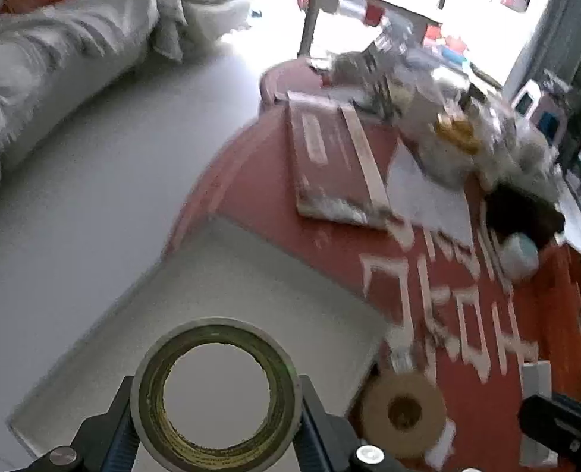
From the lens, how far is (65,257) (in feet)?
2.684

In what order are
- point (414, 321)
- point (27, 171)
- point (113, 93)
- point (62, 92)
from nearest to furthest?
1. point (414, 321)
2. point (62, 92)
3. point (27, 171)
4. point (113, 93)

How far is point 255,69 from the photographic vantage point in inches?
71.55

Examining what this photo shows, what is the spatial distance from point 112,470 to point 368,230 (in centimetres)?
42.6

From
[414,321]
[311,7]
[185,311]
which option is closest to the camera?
[185,311]

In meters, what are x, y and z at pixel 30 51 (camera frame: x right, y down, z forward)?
(-0.640, -0.534, 0.700)

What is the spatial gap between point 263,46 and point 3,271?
199.4 cm

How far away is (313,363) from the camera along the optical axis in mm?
320

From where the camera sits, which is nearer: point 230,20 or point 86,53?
point 86,53

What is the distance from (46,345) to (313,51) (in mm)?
2022

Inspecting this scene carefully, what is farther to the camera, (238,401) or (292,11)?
(292,11)

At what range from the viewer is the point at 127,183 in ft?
3.425

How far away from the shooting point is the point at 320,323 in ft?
1.147

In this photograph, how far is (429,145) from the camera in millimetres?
572

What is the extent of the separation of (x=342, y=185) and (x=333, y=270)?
0.124 meters

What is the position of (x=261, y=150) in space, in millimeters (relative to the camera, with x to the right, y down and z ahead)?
(-38, -125, 525)

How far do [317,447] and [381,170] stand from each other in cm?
52.8

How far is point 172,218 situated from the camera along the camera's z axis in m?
0.996

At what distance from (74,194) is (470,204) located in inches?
40.62

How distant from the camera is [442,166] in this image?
1.851 feet

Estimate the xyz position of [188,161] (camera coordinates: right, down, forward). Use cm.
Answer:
(-33.2, -25.7, 117.9)

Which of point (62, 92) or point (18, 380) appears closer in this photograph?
point (18, 380)

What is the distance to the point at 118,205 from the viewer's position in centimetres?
97.8
